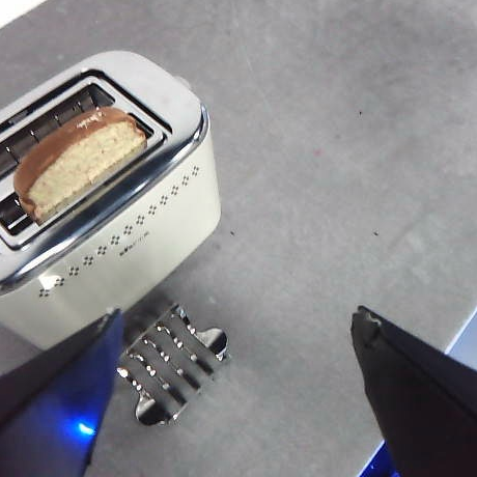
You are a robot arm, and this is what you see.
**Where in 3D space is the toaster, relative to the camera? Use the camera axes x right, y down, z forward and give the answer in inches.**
(-5.7, 1.5, 14.2)

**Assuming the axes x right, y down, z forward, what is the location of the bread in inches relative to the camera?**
(-4.0, -2.5, 13.6)

